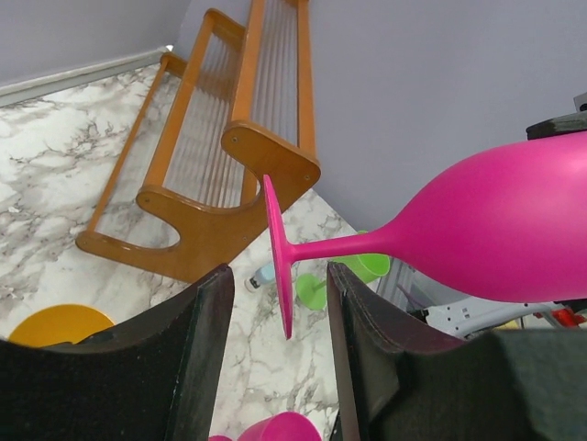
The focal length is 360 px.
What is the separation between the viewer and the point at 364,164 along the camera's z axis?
0.84m

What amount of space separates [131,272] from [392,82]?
595mm

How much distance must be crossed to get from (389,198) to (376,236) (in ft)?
2.37

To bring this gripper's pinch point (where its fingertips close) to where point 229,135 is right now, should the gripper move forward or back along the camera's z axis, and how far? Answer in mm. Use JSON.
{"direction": "forward", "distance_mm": 188}

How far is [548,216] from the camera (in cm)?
13.2

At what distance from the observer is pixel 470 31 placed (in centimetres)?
62.7

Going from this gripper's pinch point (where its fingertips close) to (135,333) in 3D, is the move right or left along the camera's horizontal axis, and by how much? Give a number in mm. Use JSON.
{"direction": "left", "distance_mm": 28}

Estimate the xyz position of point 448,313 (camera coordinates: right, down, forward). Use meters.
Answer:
(0.255, 0.149, 0.604)

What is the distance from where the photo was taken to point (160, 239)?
1.860 feet

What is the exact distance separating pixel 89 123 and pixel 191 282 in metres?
0.32

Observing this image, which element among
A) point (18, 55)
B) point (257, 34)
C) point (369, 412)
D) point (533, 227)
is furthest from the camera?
point (18, 55)

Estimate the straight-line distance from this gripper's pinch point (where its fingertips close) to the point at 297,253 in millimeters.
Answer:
14

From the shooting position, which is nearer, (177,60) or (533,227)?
(533,227)

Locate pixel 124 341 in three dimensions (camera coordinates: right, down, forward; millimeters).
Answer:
(-34, 23, 71)

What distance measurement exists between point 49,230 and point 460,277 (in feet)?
1.69

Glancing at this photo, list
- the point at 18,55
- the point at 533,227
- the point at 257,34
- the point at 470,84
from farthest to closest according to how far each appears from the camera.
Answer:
the point at 470,84
the point at 18,55
the point at 257,34
the point at 533,227

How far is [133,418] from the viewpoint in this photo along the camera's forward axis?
0.06m

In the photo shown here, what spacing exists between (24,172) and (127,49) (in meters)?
0.37

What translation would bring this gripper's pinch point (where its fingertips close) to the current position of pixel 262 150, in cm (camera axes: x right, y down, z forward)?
(-2.6, -9.1, 20.1)

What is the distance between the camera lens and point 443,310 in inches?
24.04

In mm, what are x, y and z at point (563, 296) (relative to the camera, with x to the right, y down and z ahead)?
(112, 30, 149)

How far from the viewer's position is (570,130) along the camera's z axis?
0.17 meters

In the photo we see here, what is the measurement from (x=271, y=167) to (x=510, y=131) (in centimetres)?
55.6

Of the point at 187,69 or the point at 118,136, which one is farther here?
the point at 118,136

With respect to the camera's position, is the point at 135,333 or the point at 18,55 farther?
the point at 18,55

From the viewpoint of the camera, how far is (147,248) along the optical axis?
1.627 feet

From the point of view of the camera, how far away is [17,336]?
0.27m
